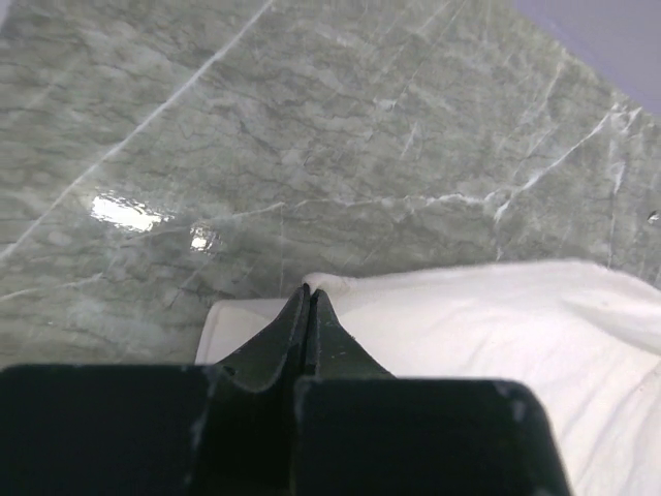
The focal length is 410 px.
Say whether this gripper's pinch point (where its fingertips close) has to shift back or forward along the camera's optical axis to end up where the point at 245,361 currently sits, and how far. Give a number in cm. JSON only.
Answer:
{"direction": "back", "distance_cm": 6.8}

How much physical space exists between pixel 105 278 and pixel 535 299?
307 mm

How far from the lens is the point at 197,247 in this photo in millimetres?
228

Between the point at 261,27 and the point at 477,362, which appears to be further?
the point at 477,362

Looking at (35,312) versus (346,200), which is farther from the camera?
(346,200)

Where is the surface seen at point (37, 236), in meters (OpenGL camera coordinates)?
(-0.145, 0.007, -0.199)

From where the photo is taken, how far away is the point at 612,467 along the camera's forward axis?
36.6 centimetres

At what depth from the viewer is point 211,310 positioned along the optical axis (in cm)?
23.1

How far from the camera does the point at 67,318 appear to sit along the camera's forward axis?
0.205 metres

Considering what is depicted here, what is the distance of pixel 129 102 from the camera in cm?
21.3

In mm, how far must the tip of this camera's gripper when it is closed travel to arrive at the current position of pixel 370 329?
129

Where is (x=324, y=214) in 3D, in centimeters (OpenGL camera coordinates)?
(-0.3, 2.3, -25.6)

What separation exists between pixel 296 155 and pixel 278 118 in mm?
25

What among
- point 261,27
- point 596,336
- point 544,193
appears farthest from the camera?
point 596,336

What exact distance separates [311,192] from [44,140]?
14.3cm

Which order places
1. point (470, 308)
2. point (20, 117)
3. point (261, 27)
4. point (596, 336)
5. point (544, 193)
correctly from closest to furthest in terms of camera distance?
point (20, 117)
point (261, 27)
point (470, 308)
point (544, 193)
point (596, 336)

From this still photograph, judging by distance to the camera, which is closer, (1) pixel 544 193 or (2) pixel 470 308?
(2) pixel 470 308

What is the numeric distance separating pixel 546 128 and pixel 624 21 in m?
0.090

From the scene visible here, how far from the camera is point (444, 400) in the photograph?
32 millimetres

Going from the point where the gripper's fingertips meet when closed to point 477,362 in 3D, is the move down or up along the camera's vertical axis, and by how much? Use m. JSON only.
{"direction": "down", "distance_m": 0.066}

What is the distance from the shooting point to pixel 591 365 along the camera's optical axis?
35.3cm

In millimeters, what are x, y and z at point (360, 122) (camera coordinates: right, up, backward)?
(21, 84, -264)

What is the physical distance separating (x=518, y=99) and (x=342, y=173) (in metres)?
0.166

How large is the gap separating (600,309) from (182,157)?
359 millimetres

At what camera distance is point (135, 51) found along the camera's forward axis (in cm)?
21.4

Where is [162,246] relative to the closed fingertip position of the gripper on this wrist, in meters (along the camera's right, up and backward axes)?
(-0.085, 0.020, -0.072)

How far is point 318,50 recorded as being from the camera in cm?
25.2
